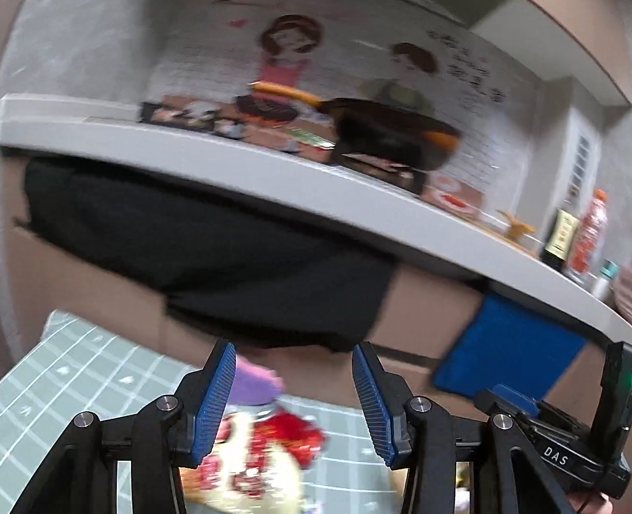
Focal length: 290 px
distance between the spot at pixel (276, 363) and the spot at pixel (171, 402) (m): 0.377
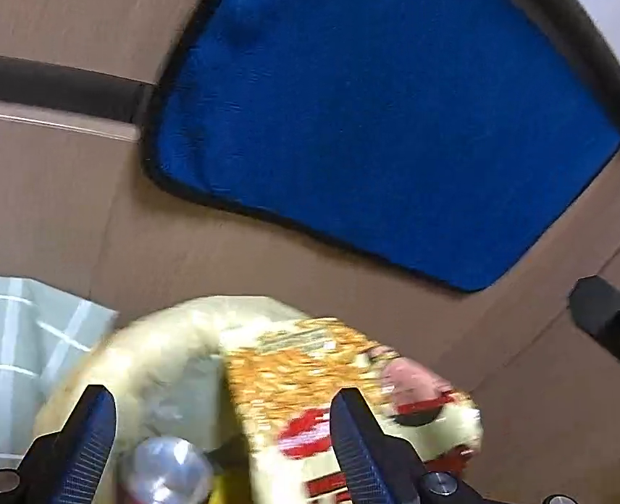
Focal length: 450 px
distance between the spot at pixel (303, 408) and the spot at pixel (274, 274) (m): 0.100
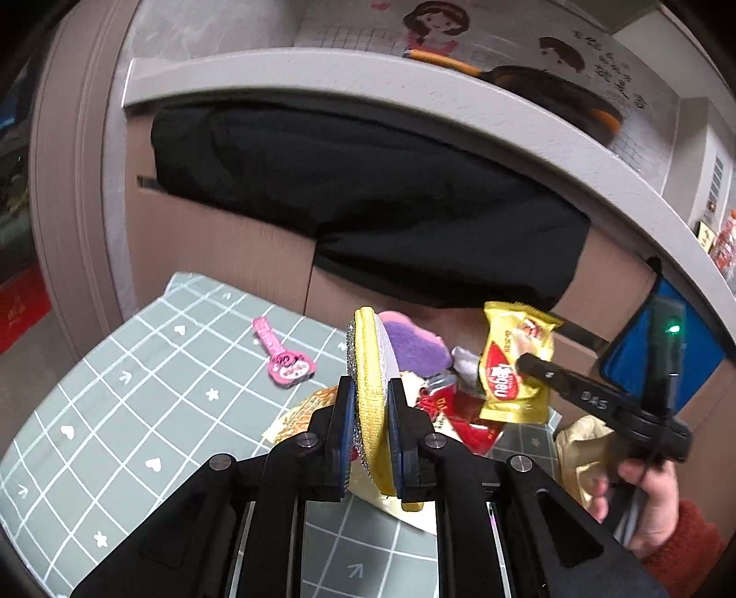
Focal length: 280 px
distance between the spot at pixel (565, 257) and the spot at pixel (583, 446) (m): 0.249
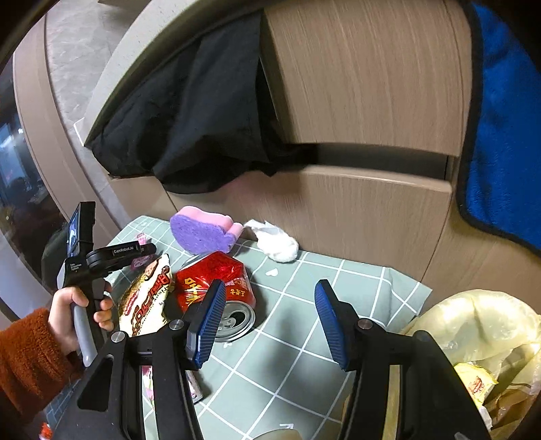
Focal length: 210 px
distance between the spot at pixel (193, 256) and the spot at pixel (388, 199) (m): 0.272
